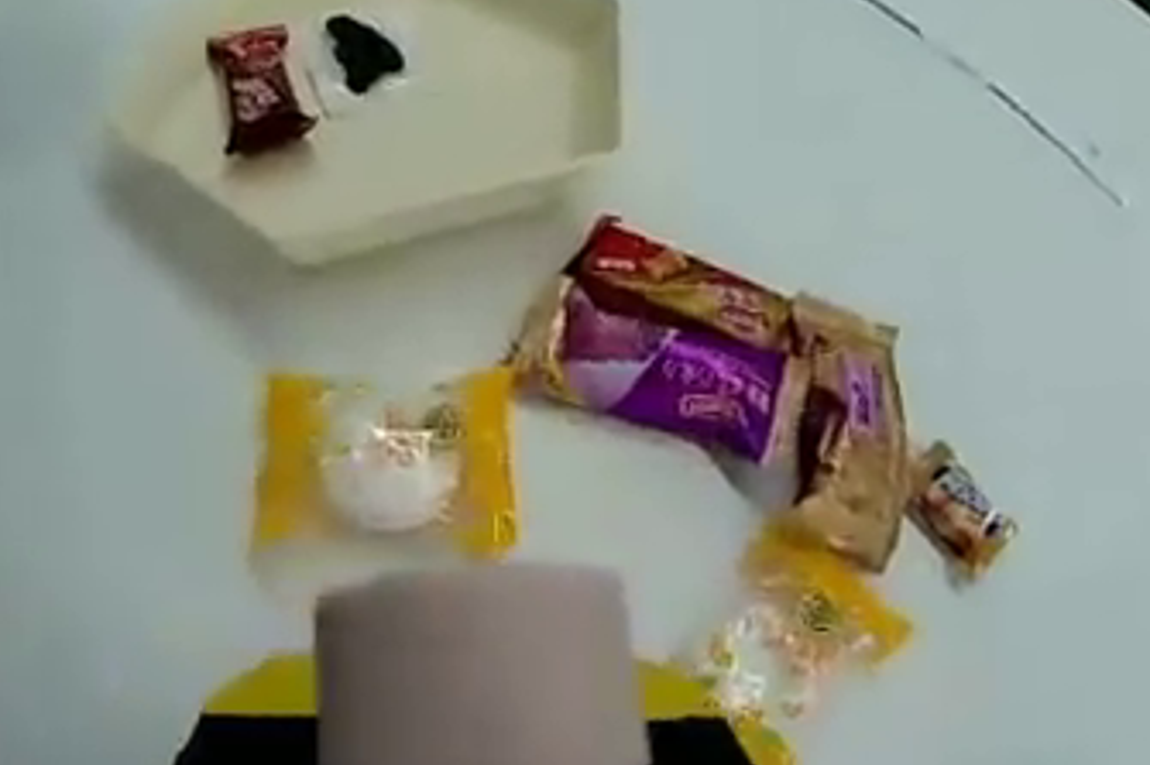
[INFO] depth at the cream hexagonal tray: 286 mm
[INFO] the purple-red packet near [698, 385] length: 85 mm
[INFO] nearer to lens (the purple-red packet near [698, 385] / the red wrapper near [248, 60]): the purple-red packet
[INFO] the purple-red packet near [698, 385] span across: 31 mm
